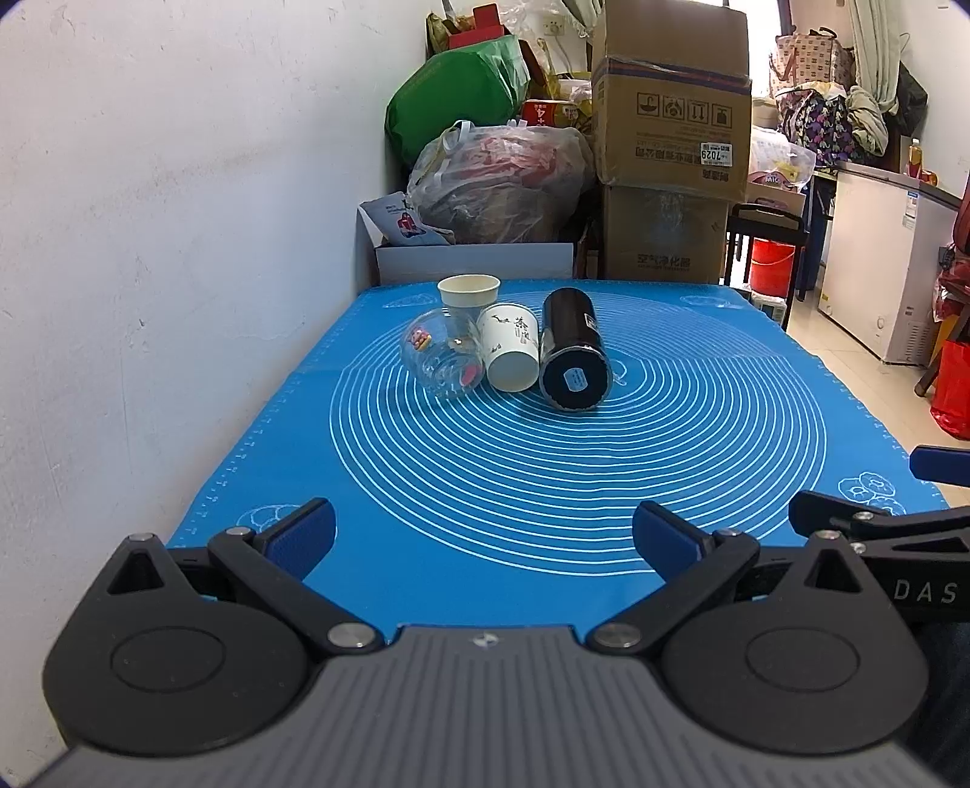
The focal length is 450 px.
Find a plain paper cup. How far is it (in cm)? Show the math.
Pixel: (507, 327)
Edge pixels: (481, 348), (538, 347)
Apparent size = √((538 − 481)² + (348 − 347)²) = 57 px
Real size ≈ 5.5 cm
Depth = focal length × real size / apparent size = 450 × 5.5 / 57 = 43.4 cm
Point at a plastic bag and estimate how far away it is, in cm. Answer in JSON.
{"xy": [490, 184], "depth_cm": 75.9}
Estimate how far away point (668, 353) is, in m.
0.51
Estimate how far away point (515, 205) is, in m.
0.76
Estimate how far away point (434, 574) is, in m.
0.26
